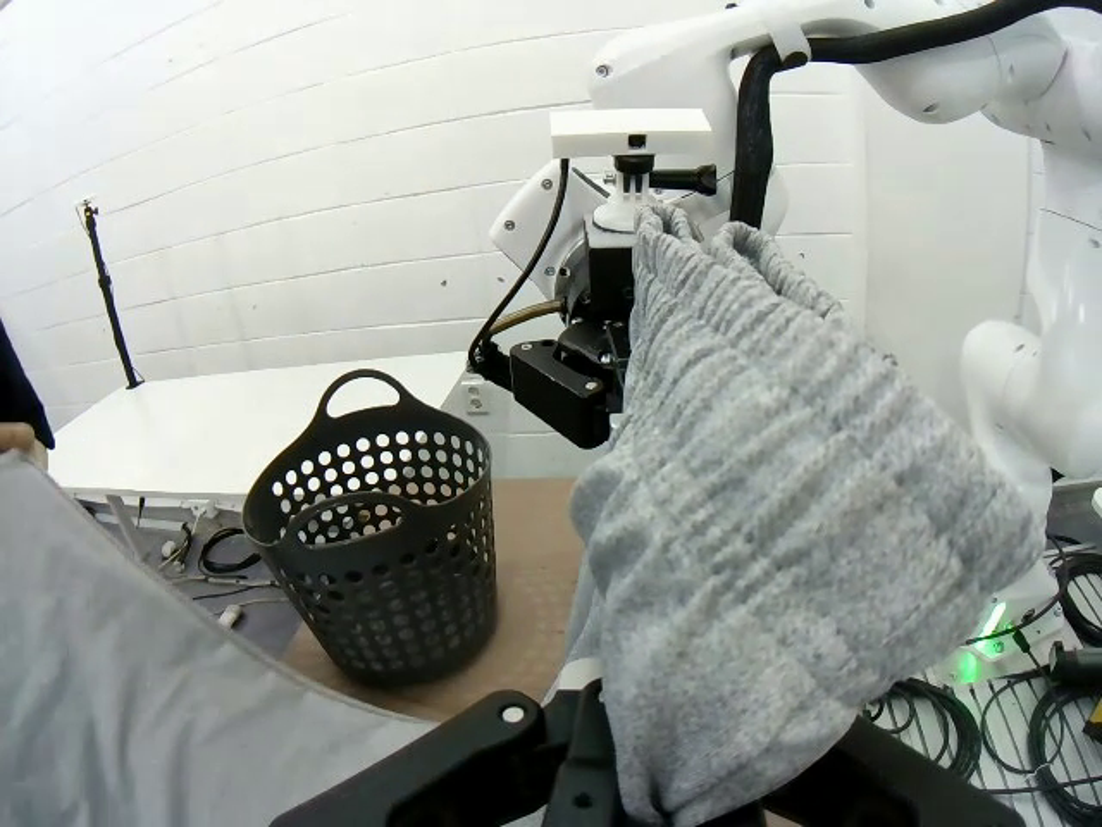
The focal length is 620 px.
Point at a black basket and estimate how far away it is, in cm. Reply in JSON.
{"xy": [396, 460], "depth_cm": 67.0}
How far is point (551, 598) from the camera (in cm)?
66.4
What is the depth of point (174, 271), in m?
1.948
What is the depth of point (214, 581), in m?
2.136
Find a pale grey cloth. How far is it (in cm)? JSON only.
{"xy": [798, 533], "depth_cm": 7.7}
